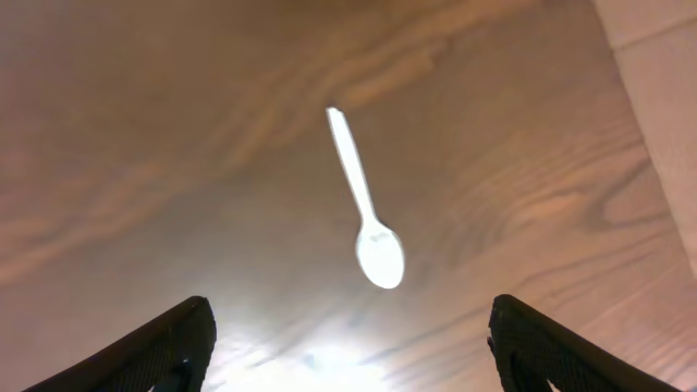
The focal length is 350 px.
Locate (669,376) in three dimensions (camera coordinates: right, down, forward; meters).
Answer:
(0.363, 0.204, 0.394)

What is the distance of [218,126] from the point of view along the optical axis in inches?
11.71

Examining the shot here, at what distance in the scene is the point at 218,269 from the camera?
0.307 m

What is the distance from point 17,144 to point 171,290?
165mm

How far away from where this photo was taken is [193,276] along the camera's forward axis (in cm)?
30.4

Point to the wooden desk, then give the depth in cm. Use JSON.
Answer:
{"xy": [163, 132], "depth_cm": 29.1}

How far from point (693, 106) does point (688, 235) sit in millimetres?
139

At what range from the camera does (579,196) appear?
1.175ft

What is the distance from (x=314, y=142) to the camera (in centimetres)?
31.1

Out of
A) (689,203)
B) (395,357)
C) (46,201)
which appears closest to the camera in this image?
(46,201)

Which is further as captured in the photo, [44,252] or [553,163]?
[553,163]

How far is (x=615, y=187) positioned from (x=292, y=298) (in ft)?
1.140

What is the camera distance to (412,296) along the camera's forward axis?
338mm

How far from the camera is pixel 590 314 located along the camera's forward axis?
372 millimetres

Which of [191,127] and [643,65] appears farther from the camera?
[643,65]

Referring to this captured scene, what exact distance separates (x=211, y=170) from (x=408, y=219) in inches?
7.13

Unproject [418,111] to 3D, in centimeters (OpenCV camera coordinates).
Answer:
(6.7, -7.6, 32.4)

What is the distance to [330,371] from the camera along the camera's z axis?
0.331 meters
